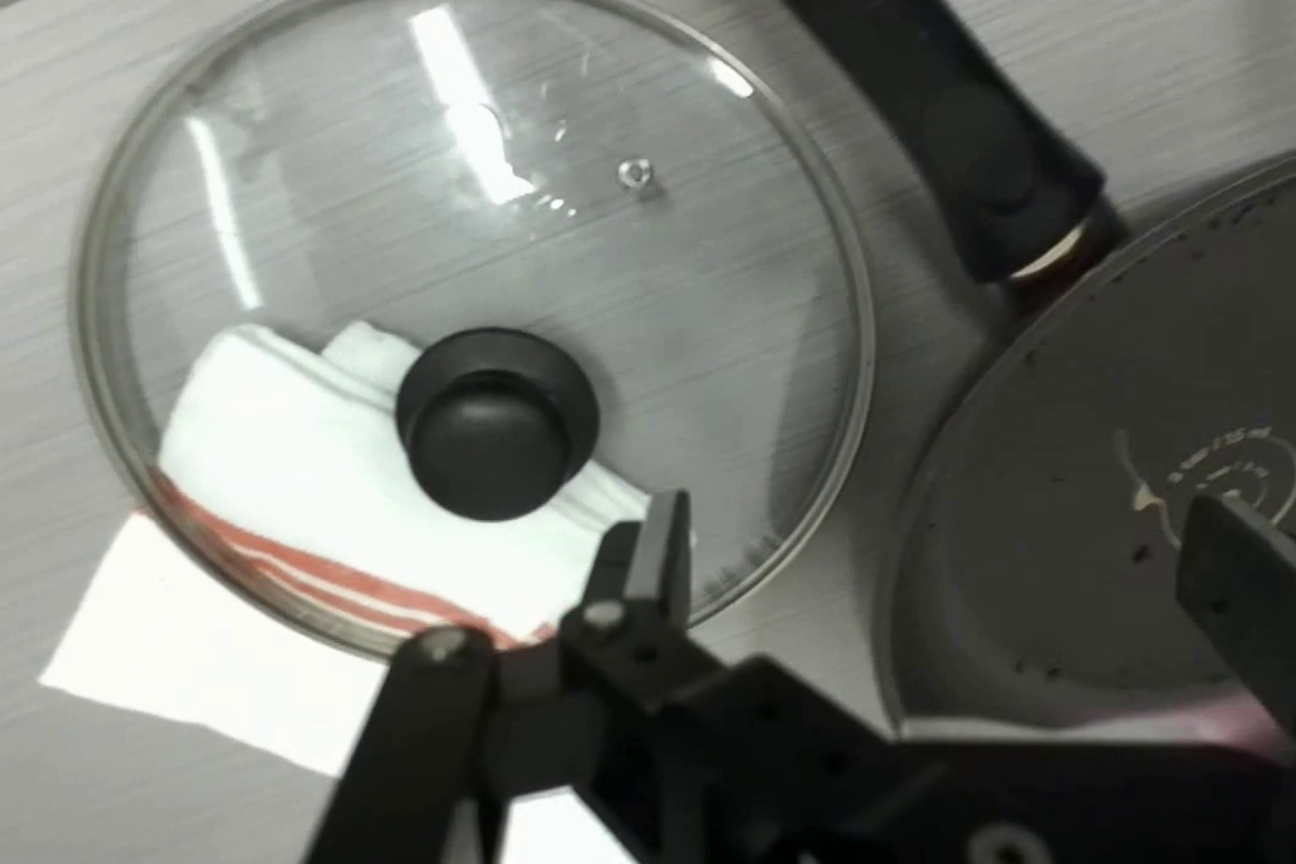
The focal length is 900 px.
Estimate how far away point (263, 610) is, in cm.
32.0
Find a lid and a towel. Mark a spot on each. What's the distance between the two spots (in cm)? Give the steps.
Lid: at (471, 296), depth ≈ 28.7 cm
Towel: at (280, 452), depth ≈ 30.0 cm
Difference in the image plane ≈ 8.4 cm
Depth difference = 30.0 - 28.7 = 1.3 cm
Total distance = sqrt(difference in the image plane^2 + depth difference^2) = sqrt(8.4^2 + 1.3^2) = 8.5 cm
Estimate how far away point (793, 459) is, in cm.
32.7
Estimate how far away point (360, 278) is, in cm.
28.1
